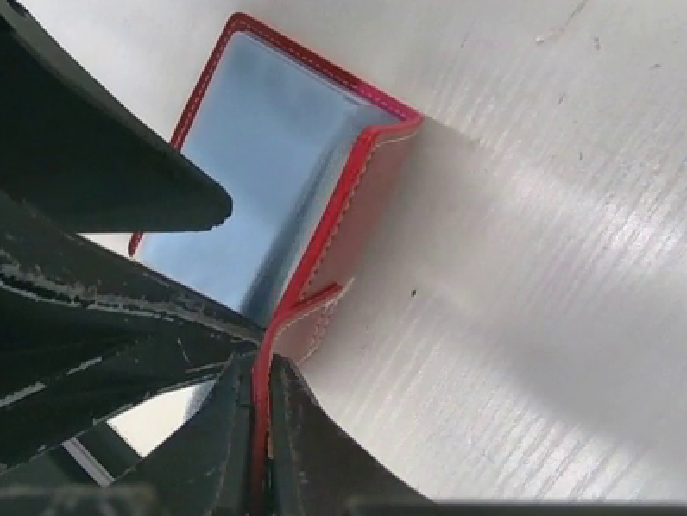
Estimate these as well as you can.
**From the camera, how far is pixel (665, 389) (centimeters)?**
~18.1 centimeters.

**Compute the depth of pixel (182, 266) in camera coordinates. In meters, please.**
~0.244 meters.

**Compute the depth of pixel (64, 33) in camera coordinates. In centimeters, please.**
~28.6 centimeters.

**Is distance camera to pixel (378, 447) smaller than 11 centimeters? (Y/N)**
N.

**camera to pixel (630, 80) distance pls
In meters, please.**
~0.184 meters.

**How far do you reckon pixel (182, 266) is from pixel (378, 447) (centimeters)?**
~9.6 centimeters.

